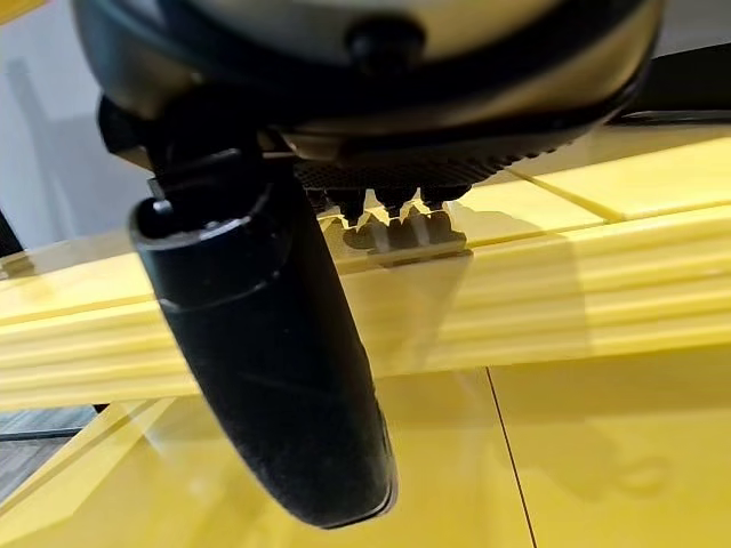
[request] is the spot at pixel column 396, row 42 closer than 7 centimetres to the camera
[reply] Yes.
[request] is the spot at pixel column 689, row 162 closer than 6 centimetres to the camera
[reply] No.
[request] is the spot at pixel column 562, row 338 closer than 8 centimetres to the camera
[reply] No.
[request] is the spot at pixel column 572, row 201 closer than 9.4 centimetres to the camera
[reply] No.
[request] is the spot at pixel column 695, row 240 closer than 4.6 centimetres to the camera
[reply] No.
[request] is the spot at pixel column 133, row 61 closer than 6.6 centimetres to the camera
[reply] Yes.
